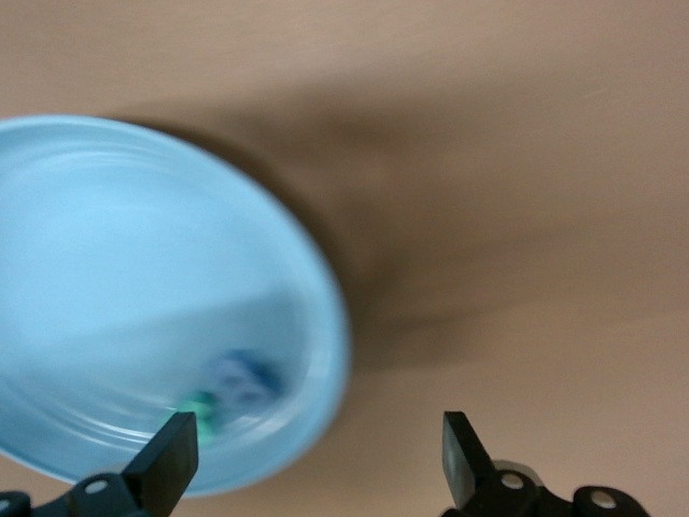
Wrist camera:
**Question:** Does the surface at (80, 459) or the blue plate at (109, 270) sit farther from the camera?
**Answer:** the surface at (80, 459)

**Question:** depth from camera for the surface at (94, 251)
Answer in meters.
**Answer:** about 0.182 meters

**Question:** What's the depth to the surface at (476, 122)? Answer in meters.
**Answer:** about 0.167 meters

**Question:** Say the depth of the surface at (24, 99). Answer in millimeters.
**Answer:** about 162 millimeters

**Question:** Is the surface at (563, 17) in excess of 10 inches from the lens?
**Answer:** no

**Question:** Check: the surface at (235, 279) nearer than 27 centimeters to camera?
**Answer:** yes

